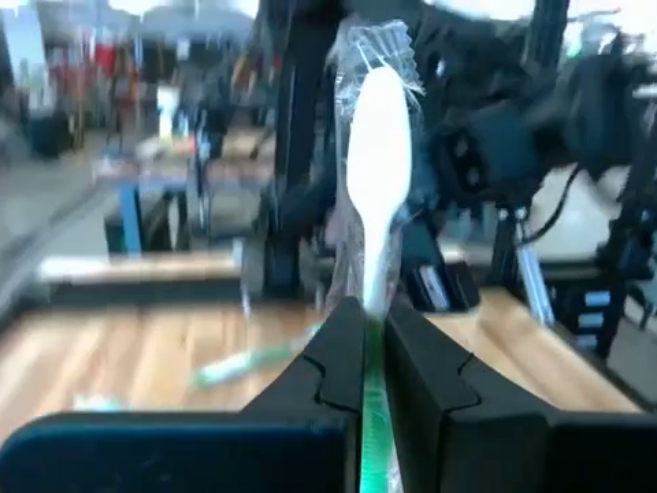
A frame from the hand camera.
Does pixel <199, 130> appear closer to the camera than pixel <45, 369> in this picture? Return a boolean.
false
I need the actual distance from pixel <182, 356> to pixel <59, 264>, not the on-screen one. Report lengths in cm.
38.2
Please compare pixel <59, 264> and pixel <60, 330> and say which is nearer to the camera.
pixel <60, 330>
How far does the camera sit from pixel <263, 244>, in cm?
65.5
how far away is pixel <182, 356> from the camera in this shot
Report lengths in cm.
55.9
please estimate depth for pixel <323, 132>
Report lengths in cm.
56.8
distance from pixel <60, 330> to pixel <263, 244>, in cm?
30.0
